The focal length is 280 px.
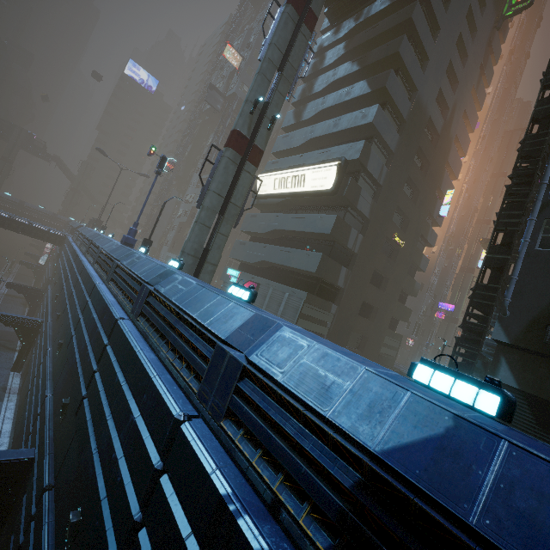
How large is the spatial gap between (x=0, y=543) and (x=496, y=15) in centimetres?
5654

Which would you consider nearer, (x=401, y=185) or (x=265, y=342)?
(x=265, y=342)

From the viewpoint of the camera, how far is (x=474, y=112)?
3122 cm

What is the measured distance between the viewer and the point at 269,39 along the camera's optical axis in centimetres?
1534

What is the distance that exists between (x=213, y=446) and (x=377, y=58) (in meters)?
28.5

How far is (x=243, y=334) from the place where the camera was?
18.9 ft

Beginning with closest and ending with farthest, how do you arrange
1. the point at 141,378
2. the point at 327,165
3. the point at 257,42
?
the point at 141,378, the point at 327,165, the point at 257,42

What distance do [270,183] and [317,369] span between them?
80.5ft

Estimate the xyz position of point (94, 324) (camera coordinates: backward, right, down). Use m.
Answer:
(-11.44, -7.49, 2.06)

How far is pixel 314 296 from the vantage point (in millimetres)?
19844

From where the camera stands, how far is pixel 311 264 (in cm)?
1997

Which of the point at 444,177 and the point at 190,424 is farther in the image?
the point at 444,177

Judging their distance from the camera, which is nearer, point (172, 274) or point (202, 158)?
point (172, 274)

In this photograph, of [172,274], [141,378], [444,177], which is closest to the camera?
[141,378]

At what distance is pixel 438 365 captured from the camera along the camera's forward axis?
4.22m

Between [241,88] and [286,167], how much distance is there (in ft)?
90.7

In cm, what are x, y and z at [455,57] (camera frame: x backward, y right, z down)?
(-2627, 1728, -2081)

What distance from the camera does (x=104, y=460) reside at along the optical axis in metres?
6.58

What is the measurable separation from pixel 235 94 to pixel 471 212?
42566 millimetres

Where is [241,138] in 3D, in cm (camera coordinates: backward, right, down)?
(-1505, -181, -745)

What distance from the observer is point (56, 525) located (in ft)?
26.0

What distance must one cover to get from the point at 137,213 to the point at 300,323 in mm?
73163

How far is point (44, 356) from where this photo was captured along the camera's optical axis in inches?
720
